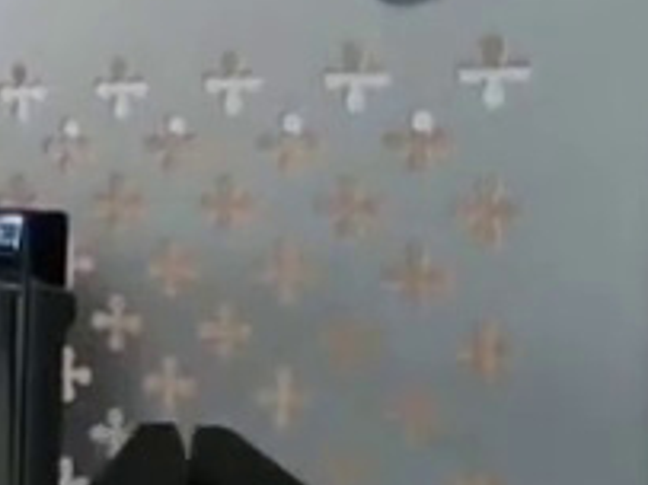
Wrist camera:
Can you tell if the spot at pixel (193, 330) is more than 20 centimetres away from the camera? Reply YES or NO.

NO

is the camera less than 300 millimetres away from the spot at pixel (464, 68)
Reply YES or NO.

YES

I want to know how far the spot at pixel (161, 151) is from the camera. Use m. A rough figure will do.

approx. 0.13 metres

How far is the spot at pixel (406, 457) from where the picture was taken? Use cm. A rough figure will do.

approx. 13 centimetres

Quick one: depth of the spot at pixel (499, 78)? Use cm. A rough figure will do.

approx. 12 centimetres

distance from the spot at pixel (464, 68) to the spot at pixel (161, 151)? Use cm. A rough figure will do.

approx. 4 centimetres

